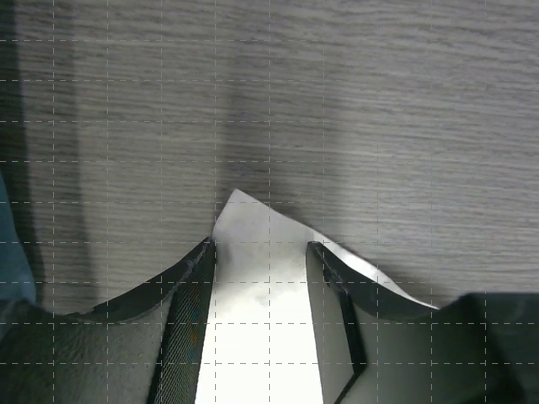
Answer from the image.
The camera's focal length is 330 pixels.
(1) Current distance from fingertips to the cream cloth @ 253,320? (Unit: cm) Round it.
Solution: 4 cm
